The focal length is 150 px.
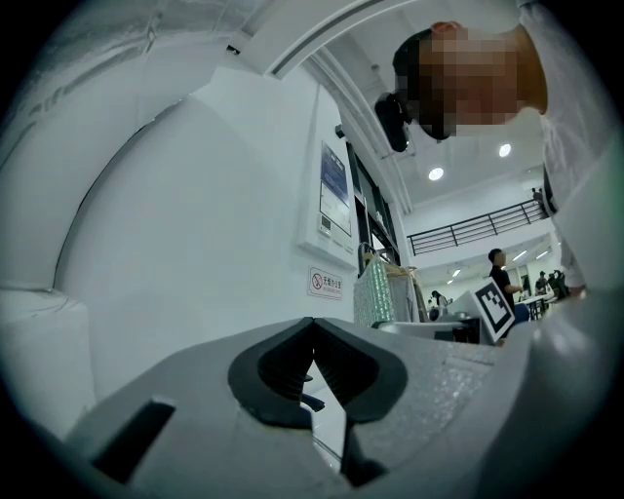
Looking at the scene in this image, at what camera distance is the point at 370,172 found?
357.6cm

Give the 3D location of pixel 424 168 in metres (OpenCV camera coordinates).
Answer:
(3.704, -2.646, 3.825)

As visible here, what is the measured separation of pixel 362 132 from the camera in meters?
2.773

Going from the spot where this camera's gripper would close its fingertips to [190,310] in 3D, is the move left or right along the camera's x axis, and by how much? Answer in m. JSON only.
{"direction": "left", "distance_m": 0.266}

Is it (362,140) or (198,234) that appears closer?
(198,234)

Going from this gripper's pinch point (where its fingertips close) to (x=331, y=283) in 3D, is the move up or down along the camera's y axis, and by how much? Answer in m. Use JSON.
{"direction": "down", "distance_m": 0.109}

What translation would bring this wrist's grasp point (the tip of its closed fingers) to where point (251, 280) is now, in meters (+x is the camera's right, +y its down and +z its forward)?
(-0.175, 0.035, 0.270)

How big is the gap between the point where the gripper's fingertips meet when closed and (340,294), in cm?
63.0

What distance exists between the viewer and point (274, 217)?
0.495 meters

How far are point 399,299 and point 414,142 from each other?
4.601 metres

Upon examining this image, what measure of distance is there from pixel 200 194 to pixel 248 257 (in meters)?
0.210

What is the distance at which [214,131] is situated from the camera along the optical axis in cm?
35.3

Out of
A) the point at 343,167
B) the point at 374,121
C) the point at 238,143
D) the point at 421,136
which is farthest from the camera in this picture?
the point at 421,136

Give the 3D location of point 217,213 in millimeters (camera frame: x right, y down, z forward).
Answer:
(-247, -89, 342)

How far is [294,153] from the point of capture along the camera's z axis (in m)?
0.674

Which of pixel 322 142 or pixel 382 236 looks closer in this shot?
pixel 322 142

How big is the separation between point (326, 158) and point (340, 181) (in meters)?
0.182

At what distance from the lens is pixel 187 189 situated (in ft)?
0.932

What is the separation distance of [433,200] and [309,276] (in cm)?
679.6

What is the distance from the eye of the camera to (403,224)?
5083 mm

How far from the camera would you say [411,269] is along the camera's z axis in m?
0.995

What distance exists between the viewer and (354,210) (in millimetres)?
1025

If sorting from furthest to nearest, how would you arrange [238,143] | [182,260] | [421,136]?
1. [421,136]
2. [238,143]
3. [182,260]

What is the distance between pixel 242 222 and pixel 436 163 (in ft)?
19.386

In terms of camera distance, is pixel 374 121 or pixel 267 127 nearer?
pixel 267 127

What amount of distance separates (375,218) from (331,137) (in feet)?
5.781

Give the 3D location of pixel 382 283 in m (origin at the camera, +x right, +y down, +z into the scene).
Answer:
(0.073, 0.037, 0.143)
